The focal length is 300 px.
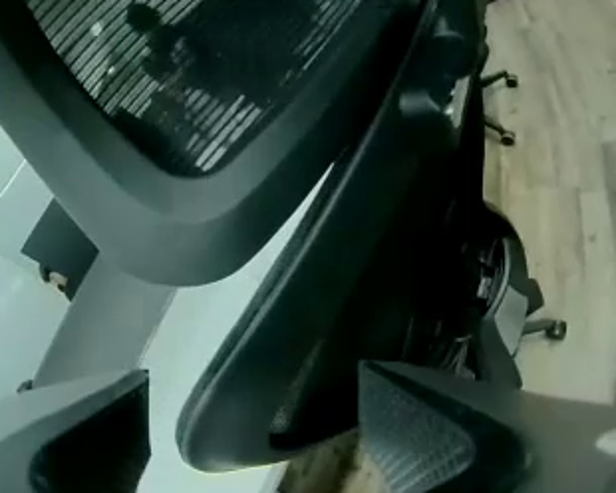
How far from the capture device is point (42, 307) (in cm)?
200.5

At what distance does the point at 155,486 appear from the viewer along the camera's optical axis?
1.523 feet

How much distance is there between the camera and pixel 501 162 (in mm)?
1196

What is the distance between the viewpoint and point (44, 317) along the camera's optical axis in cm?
201.1

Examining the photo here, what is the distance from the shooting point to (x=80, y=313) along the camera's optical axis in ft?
2.12

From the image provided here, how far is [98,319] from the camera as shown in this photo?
0.68 m

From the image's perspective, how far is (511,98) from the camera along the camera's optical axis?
1288mm

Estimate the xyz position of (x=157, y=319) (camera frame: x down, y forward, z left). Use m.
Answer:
(0.223, 0.803, 0.436)

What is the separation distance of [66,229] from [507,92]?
6.573ft

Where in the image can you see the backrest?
(56, 130)

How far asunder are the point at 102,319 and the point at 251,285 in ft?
1.50

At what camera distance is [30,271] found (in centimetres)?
194.2

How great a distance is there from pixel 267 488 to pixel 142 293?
63.0 cm

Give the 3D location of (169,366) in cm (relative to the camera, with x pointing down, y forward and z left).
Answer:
(30.5, 66.2, 32.9)
